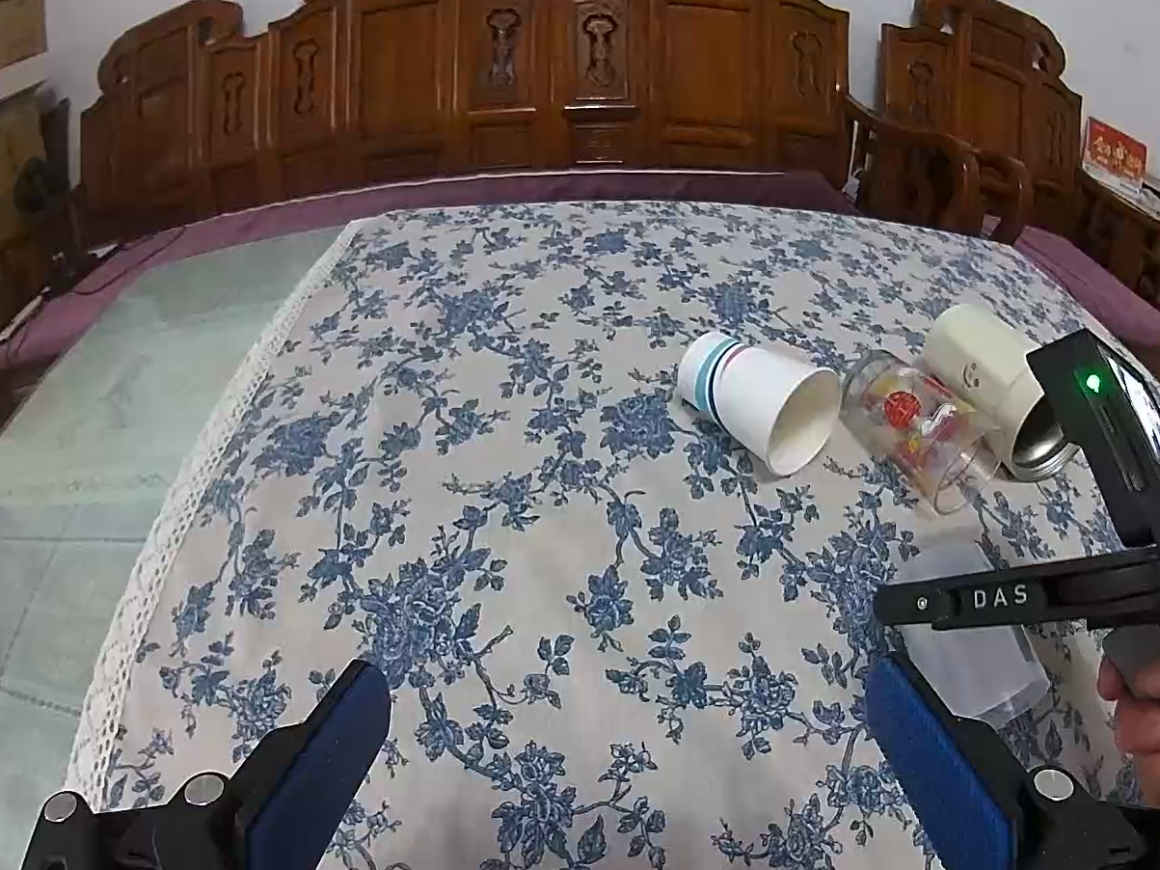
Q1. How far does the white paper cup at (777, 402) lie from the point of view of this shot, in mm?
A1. around 310 millimetres

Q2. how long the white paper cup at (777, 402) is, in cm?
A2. around 10.4 centimetres

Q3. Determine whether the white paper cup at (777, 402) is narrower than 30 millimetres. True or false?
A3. false

